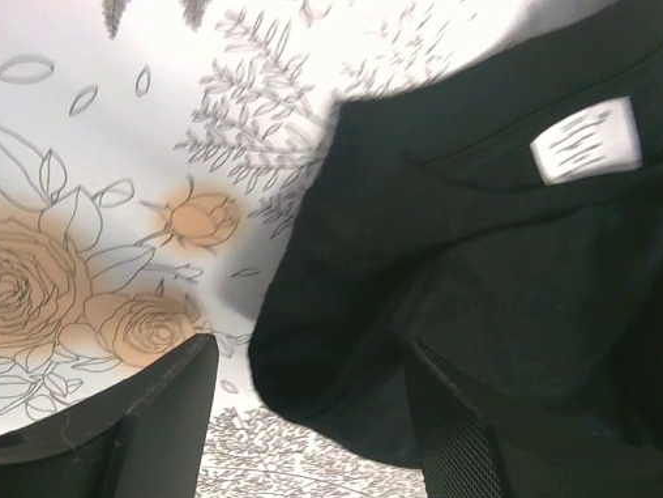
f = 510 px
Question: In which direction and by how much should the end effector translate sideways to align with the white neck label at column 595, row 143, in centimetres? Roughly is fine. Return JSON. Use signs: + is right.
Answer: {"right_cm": 9}

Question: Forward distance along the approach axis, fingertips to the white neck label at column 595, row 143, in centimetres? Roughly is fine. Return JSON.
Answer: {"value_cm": 6}

